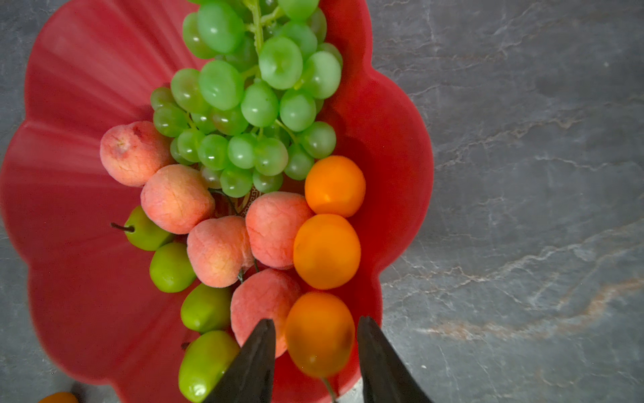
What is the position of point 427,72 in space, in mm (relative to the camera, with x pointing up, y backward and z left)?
(77, -145, -72)

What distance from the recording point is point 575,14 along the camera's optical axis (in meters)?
0.131

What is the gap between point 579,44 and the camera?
13.0cm

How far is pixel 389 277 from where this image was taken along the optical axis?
0.149 m

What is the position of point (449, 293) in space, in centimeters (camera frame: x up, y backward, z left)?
(-5.4, -14.3, -8.5)

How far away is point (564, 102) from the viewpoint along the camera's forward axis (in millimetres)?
131

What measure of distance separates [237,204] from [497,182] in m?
0.170

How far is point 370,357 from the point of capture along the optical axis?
0.077m

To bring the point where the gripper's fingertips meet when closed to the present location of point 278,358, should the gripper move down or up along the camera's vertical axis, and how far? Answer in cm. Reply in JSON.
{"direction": "down", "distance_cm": 2.9}

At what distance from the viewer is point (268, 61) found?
90mm

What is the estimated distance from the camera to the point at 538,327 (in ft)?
0.438

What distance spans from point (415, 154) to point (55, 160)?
0.230 meters

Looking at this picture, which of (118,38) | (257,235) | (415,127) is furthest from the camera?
(118,38)

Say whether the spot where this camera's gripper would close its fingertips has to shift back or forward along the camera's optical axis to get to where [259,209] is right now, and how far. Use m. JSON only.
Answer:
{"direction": "forward", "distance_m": 0.028}

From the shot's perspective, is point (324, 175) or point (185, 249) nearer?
point (324, 175)

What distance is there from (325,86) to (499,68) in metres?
0.118

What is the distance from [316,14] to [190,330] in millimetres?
192

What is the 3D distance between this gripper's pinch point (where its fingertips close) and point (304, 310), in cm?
0.9

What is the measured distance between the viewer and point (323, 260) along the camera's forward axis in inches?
3.92

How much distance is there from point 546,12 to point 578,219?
0.115m

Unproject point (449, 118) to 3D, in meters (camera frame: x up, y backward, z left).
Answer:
(0.048, -0.143, -0.085)

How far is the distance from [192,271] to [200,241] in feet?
0.122

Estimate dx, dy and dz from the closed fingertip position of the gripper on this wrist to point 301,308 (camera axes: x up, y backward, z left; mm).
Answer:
(6, -6, 7)

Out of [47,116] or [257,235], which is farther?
[47,116]

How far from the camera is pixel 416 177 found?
0.328 feet

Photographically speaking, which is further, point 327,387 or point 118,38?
point 118,38

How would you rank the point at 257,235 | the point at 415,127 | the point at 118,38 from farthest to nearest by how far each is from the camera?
the point at 118,38, the point at 257,235, the point at 415,127
